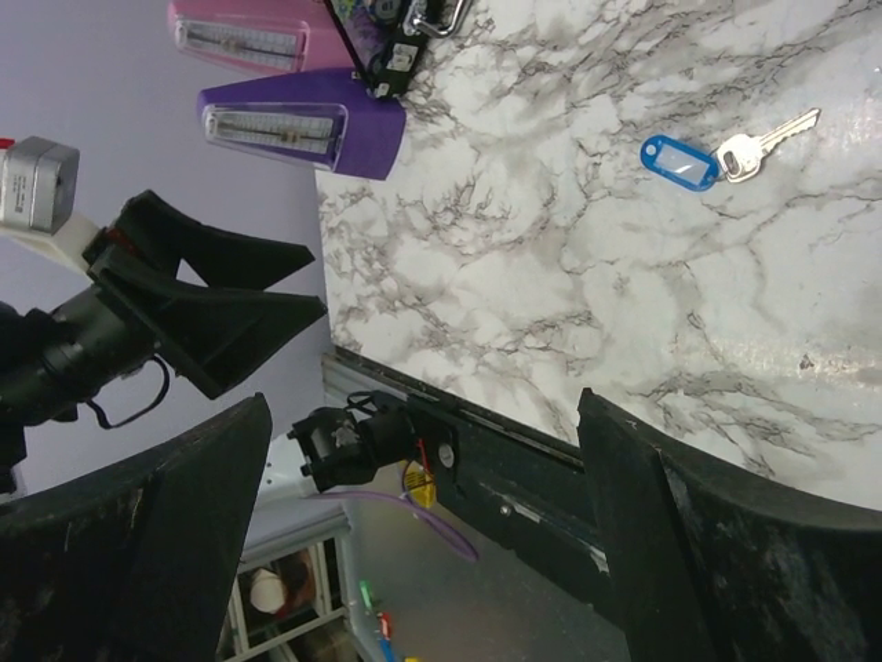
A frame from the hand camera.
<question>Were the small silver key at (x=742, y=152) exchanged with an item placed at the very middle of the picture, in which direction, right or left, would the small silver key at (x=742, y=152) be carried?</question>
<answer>Left</answer>
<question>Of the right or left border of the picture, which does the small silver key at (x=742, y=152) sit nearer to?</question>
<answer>Right</answer>
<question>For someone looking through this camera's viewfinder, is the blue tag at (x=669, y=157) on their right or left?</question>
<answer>Right</answer>
